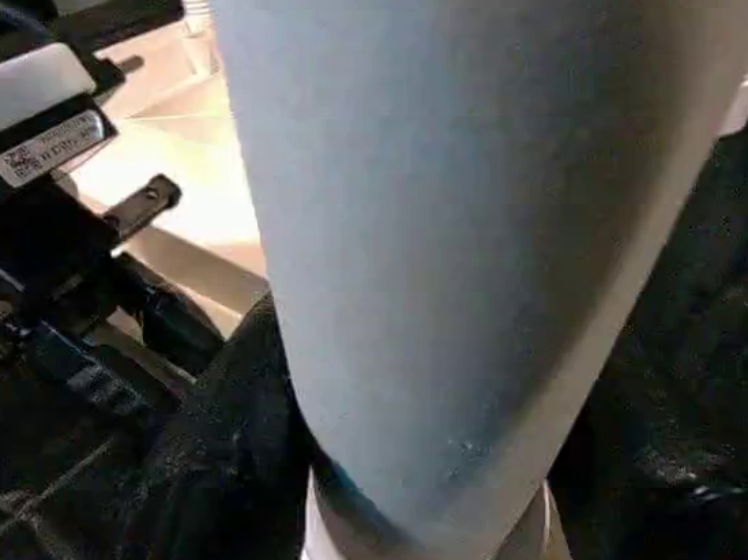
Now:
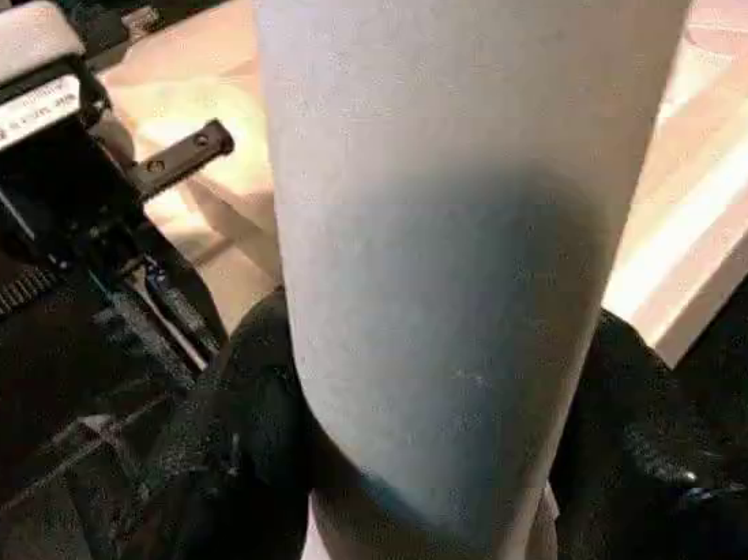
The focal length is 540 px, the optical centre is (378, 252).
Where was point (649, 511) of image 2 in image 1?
on the gripper
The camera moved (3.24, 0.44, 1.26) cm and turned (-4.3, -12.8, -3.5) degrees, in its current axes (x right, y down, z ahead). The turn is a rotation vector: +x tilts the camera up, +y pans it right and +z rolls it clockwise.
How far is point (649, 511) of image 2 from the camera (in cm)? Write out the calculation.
In image 1: it moves with the camera, so can't triangulate
Estimated depth ≈ 6.3 cm
